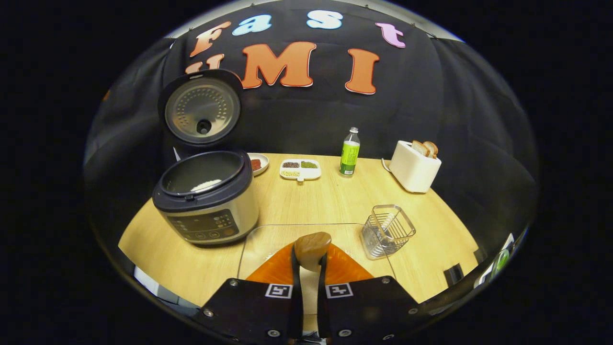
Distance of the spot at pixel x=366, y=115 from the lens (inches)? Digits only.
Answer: 27.8
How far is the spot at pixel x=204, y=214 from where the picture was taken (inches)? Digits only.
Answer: 7.9
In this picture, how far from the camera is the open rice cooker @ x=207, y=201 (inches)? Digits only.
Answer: 7.8
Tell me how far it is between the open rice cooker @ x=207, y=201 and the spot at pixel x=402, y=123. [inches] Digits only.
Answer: 37.6
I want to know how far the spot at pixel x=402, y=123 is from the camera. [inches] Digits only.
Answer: 27.9
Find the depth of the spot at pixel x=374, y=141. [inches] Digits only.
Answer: 30.9
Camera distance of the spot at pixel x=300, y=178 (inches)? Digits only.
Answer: 22.4
